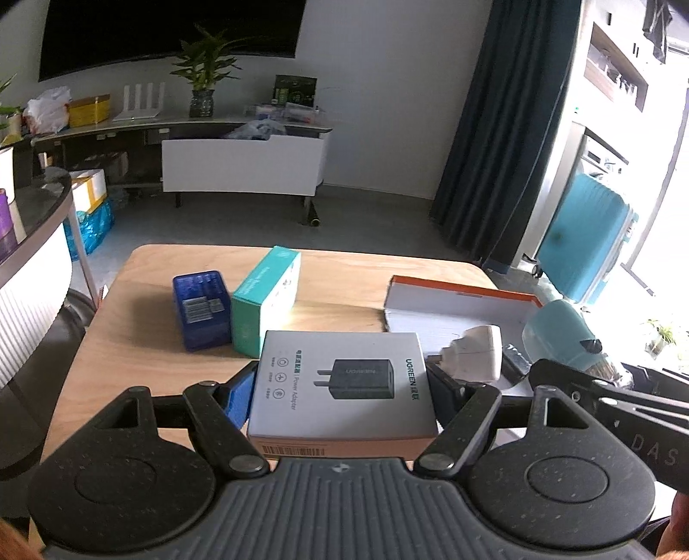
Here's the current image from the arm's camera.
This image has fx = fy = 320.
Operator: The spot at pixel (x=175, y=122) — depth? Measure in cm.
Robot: Close to 96.0 cm.
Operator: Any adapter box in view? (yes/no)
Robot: yes
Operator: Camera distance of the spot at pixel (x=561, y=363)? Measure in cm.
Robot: Close to 13.3 cm.
